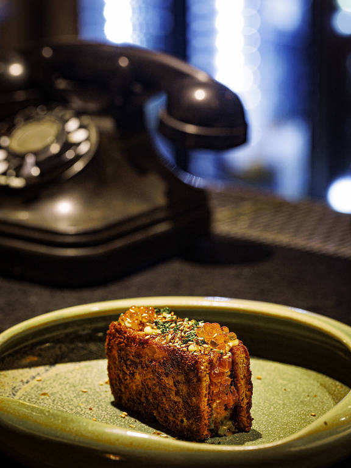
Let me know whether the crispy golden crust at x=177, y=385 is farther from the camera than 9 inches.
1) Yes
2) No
1
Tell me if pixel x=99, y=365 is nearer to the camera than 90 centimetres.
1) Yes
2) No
1
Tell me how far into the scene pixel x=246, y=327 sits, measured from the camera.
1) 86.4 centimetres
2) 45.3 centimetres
2
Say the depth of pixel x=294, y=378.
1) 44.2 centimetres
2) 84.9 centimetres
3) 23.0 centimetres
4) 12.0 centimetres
1
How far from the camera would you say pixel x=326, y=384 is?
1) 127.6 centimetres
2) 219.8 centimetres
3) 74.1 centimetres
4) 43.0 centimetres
4
